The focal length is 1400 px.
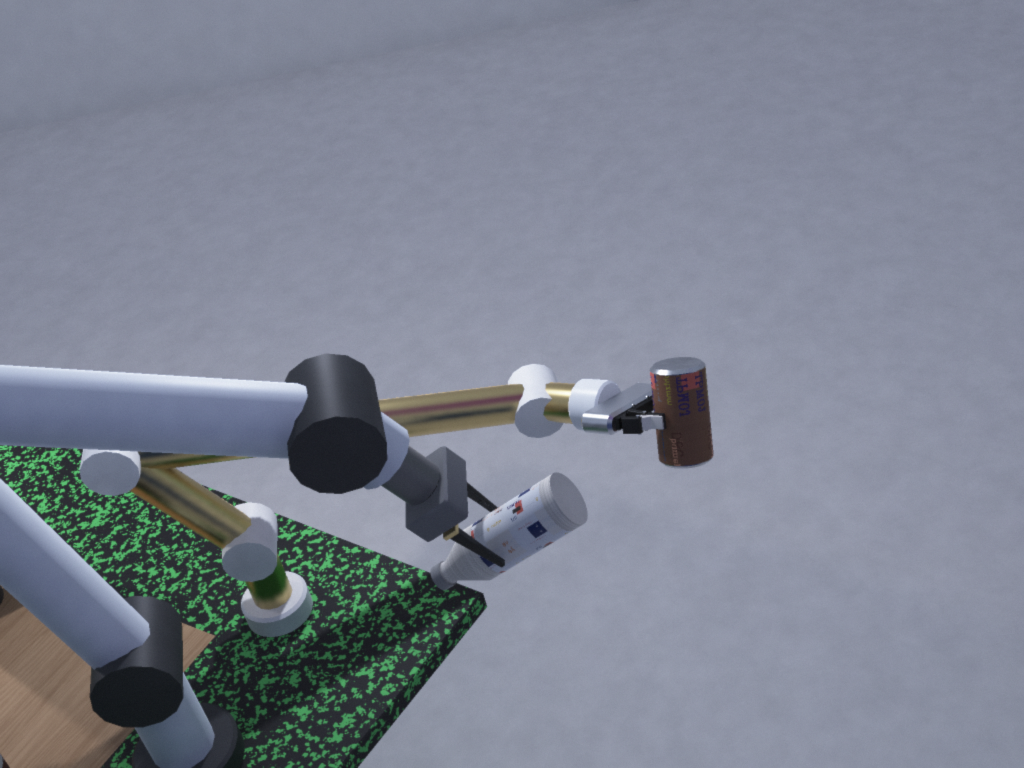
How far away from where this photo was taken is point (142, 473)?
160.1cm

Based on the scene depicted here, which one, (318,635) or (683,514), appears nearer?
(318,635)

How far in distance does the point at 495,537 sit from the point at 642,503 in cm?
138.4

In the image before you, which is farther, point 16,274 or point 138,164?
point 138,164

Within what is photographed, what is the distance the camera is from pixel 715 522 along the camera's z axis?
2.758 meters

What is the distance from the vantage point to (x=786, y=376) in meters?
3.058

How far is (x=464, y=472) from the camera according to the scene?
4.814 feet

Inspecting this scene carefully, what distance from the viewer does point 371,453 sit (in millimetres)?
1344

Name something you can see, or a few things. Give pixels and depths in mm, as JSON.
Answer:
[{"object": "can", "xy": [682, 412], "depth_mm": 1639}]

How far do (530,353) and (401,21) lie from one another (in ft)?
6.048

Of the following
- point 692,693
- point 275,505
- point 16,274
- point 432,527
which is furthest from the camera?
point 16,274

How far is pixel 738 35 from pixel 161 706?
3.378 m

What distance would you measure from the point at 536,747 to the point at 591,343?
1133 millimetres

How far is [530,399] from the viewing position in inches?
69.03

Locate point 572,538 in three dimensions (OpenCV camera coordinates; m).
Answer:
(0.121, 0.310, 2.799)

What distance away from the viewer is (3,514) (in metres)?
1.339

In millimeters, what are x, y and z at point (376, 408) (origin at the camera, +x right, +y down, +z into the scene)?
(-133, 24, 1367)

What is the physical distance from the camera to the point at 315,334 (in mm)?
3526
